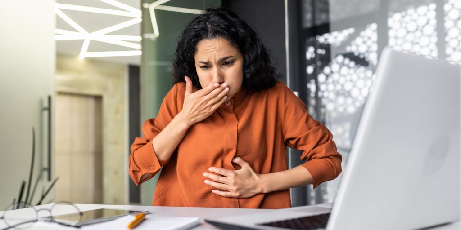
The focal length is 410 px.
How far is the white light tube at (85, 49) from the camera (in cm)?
684.4
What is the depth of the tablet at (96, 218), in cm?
82.8
